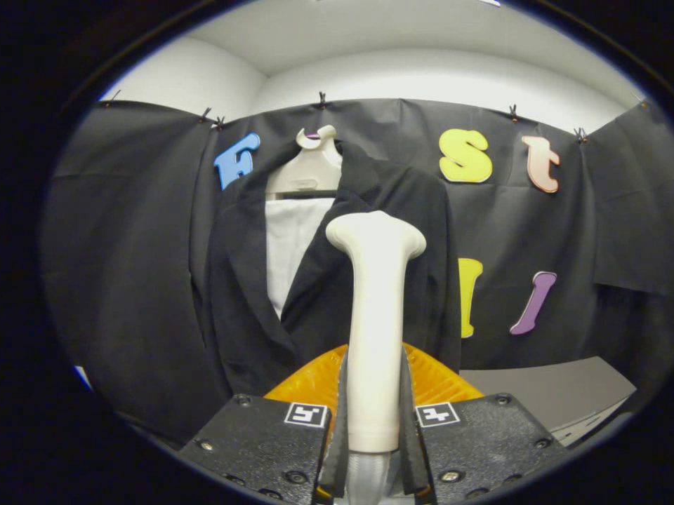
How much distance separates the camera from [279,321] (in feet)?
0.98

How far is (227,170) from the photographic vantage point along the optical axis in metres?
0.88

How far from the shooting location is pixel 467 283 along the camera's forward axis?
62.8 centimetres

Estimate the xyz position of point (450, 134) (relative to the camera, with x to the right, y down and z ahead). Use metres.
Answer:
(0.374, -0.488, 0.617)

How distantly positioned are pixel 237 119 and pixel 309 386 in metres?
1.30

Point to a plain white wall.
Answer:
(413, 81)

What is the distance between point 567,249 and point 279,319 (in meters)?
0.92

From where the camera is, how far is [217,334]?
366 mm

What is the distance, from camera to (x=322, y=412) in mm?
62

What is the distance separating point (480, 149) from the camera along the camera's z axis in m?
0.58

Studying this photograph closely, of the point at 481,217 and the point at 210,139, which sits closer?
the point at 481,217

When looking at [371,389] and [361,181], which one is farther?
[361,181]

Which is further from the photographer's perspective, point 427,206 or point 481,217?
point 481,217

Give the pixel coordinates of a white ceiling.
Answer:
(379, 28)

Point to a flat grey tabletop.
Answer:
(554, 392)

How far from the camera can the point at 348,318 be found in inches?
10.50

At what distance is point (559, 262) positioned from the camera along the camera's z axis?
0.50 meters

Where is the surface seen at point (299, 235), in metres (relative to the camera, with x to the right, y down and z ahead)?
(-0.053, -0.027, 0.310)

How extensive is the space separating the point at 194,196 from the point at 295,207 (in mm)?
848

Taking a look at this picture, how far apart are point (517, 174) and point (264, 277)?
822 mm
